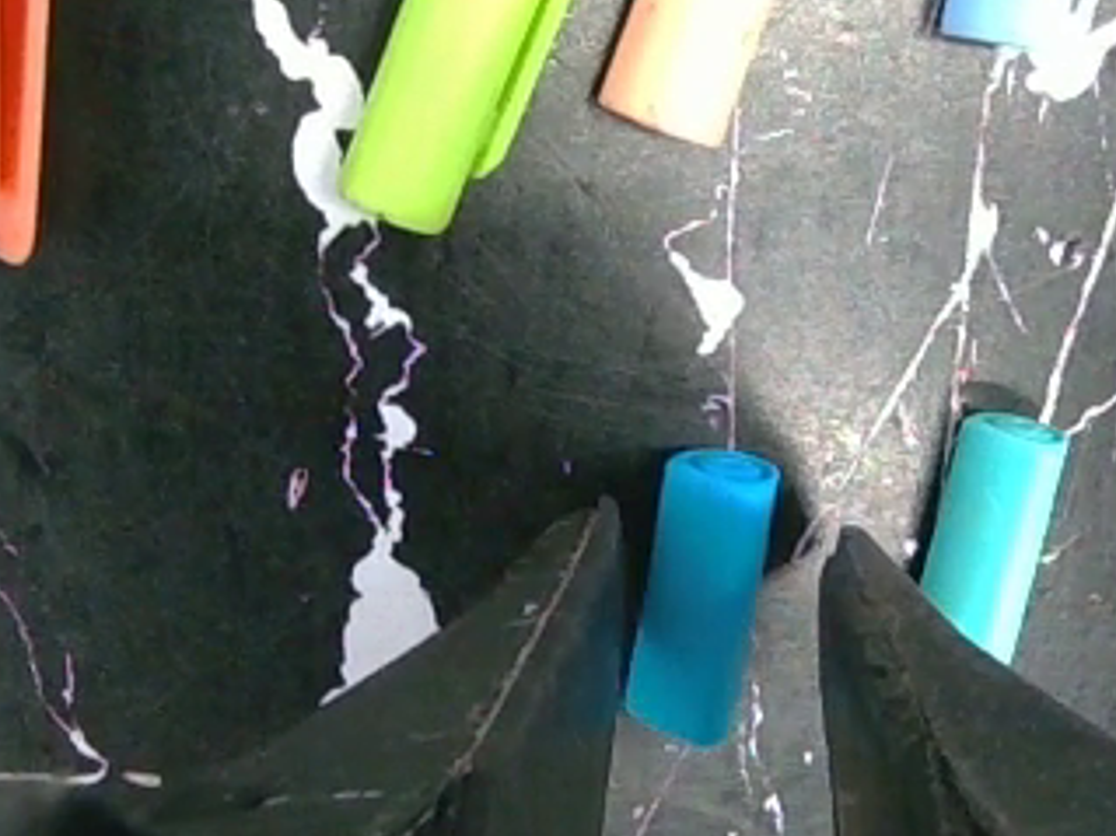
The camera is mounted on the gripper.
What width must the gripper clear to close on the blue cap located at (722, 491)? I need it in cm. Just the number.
1
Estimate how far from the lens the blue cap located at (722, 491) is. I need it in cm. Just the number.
14
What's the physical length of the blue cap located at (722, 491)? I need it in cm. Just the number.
3
